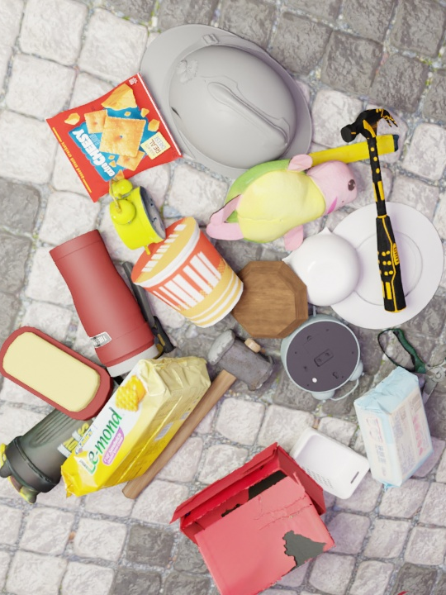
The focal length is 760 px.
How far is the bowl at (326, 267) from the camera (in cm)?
116.2
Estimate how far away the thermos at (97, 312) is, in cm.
108.9
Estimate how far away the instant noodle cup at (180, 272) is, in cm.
110.1
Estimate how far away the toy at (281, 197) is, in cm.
109.2
